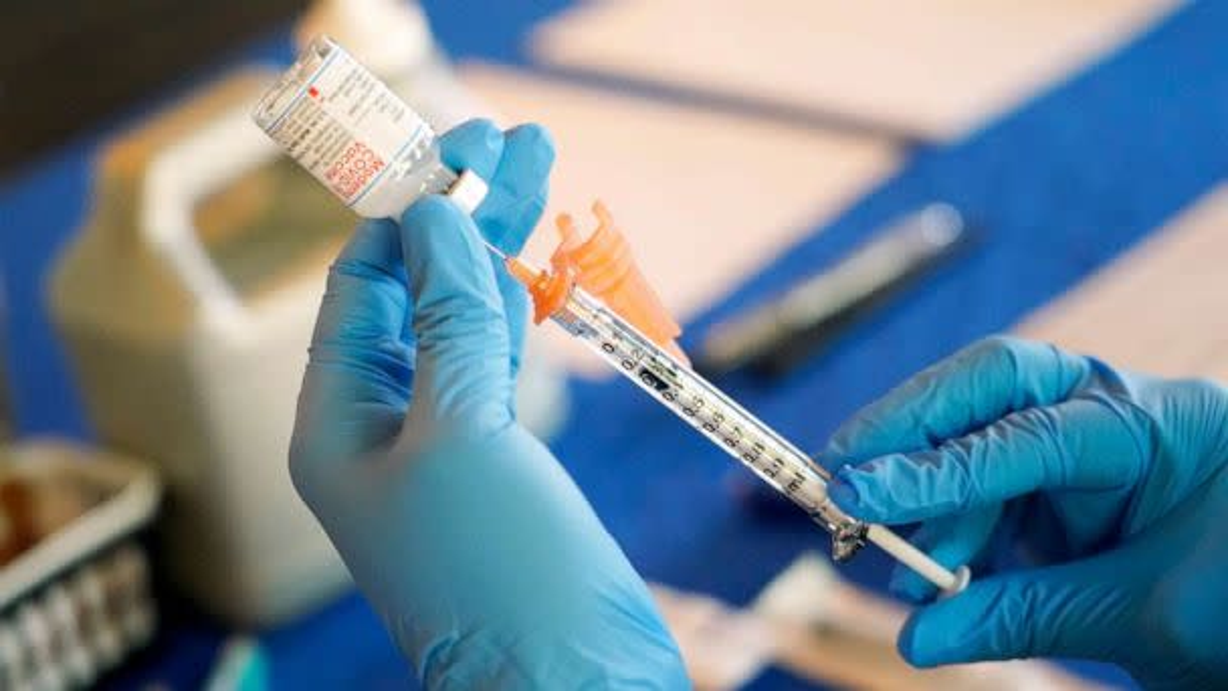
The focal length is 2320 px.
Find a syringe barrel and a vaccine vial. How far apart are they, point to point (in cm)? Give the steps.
Syringe barrel: at (709, 413), depth ≈ 53.6 cm
Vaccine vial: at (358, 136), depth ≈ 49.0 cm
Offset across the image ≈ 9.7 cm
Depth offset = 53.6 − 49.0 = 4.6 cm
Straight-line distance = √(offset across the image² + depth offset²) = √(9.7² + 4.6²) = 10.7 cm
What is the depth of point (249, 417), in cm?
67.4
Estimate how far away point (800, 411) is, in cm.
75.0
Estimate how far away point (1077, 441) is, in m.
0.545
